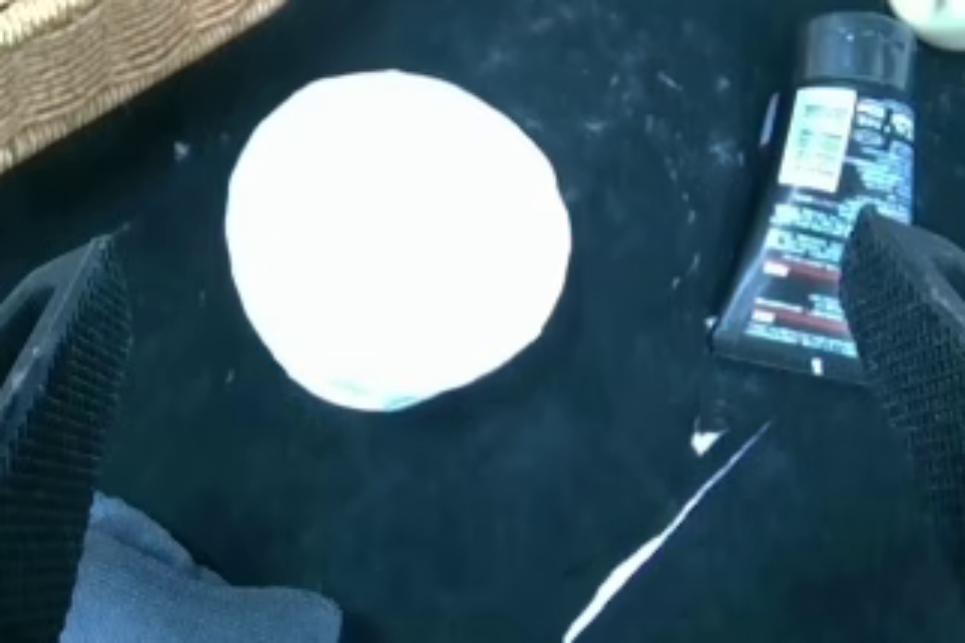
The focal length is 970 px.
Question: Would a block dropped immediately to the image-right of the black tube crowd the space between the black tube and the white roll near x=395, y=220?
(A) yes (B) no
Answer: B

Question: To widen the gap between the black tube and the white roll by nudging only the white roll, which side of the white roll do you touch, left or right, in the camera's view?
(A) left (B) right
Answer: B

